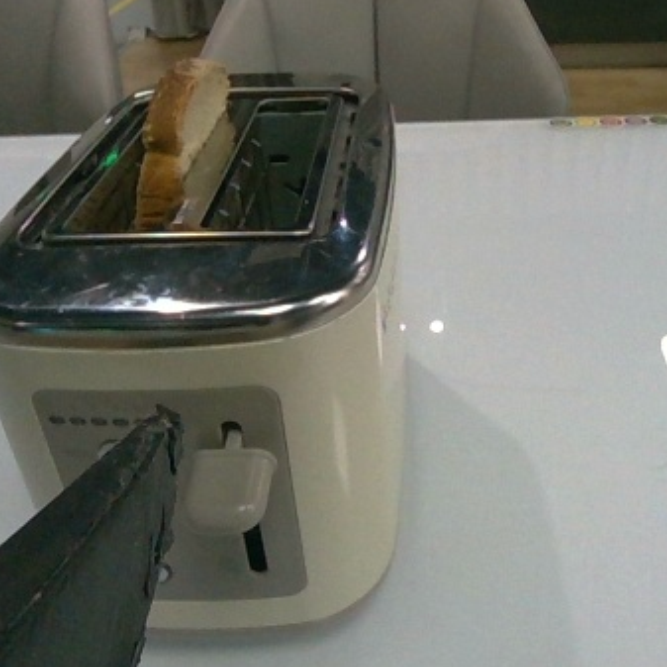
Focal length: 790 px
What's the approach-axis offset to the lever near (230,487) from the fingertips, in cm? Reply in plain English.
The fingertips would draw level with the lever near (230,487) after a forward move of 10.1 cm.
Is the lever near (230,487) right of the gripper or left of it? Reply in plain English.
With the gripper as reference, the lever near (230,487) sits to the left.
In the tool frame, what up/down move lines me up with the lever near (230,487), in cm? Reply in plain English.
In the gripper's frame, the vertical correction needed to align with the lever near (230,487) is 12.3 cm down.
